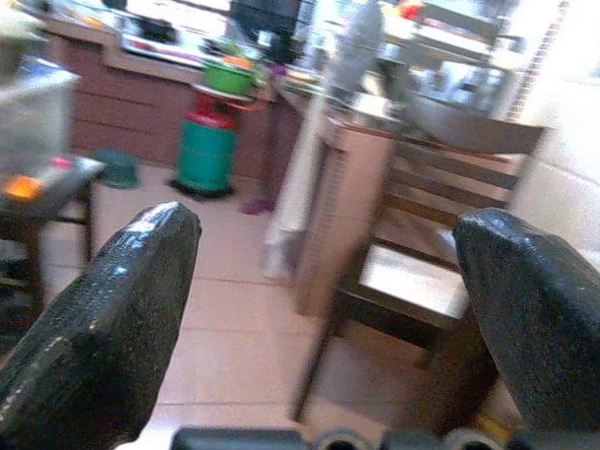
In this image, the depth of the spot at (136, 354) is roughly 7 cm.
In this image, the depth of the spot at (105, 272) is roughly 7 cm.
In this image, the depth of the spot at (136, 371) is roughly 7 cm.
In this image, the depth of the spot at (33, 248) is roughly 90 cm.
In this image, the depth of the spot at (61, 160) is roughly 109 cm.
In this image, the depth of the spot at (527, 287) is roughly 7 cm.
